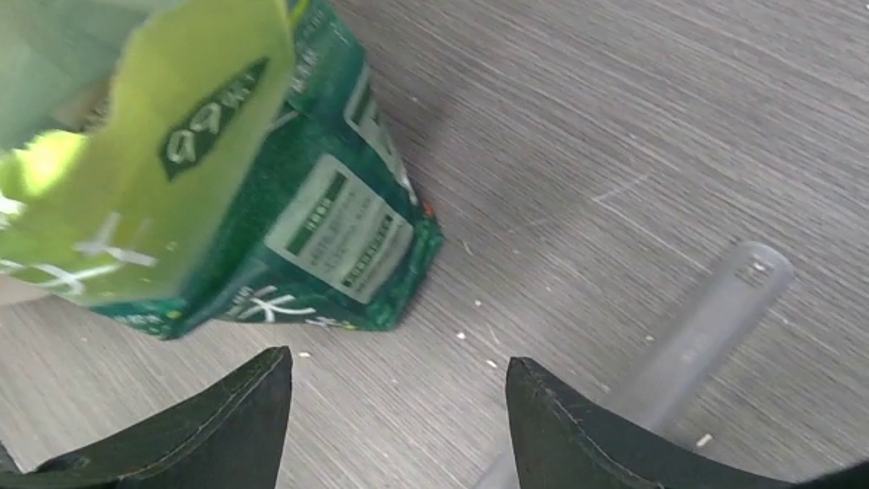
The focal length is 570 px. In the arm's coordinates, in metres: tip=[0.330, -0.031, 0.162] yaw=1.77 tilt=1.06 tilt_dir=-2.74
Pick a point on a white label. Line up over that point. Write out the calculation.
White label: at (341, 234)
Spot straight below the gripper: (499, 377)
Error right in the image ~ -0.051 m
Error up in the image ~ 0.058 m
Image right, in the arm's axes = (cos(yaw), sin(yaw)) = (cos(1.77), sin(1.77)) = (-0.198, 0.980)
Image up, in the arm's axes = (-sin(yaw), cos(yaw)) = (-0.980, -0.198)
Move = error right * image right + error up * image up = -0.051 * (-0.198, 0.980) + 0.058 * (-0.980, -0.198) = (-0.047, -0.061) m
Target = tip + move = (0.330, -0.031) + (-0.047, -0.061) = (0.283, -0.092) m
Length of the move = sqrt((-0.047)**2 + (-0.061)**2) = 0.077 m
Lined up before moving (within 0.02 m)? 0.077 >= 0.02, so no
